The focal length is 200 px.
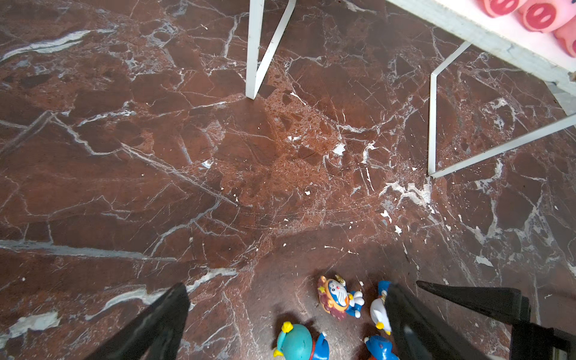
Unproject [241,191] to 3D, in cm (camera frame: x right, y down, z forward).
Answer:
(-5.3, 1.4, 23.4)

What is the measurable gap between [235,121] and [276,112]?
57 millimetres

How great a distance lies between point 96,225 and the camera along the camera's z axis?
0.194 meters

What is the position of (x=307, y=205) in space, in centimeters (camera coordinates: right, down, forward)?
(2.5, 3.0, 24.6)

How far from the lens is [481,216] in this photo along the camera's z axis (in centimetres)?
29.9

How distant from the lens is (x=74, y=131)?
0.215 m

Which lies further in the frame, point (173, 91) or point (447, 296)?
point (173, 91)

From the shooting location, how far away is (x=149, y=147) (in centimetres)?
22.7

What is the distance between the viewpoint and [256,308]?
20.1 cm

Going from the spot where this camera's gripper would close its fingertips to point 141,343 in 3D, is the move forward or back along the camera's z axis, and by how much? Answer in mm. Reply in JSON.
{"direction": "back", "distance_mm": 28}

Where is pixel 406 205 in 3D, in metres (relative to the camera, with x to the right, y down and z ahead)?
(0.163, 0.034, 0.277)

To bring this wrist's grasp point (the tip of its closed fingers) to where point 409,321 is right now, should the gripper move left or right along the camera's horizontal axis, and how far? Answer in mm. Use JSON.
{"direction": "right", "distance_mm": 47}

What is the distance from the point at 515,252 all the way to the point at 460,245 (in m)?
0.099

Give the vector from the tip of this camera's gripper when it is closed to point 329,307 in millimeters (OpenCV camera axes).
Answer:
(40, 60, 93)

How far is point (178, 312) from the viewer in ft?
0.285

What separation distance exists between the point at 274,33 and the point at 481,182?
0.397 m

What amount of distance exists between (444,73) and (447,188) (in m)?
0.229

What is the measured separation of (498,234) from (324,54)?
14.46 inches

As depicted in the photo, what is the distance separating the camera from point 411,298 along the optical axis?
0.258 feet

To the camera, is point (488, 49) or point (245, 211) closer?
point (488, 49)

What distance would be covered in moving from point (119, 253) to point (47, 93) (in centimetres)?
18.8

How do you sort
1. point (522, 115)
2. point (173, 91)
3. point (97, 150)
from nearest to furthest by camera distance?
point (97, 150) < point (173, 91) < point (522, 115)

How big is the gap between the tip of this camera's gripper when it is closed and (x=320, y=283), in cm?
12.8

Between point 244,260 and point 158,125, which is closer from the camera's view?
point 244,260

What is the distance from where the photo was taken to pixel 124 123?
0.754ft

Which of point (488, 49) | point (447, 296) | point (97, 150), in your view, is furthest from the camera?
point (97, 150)

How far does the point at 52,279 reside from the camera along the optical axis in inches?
6.92
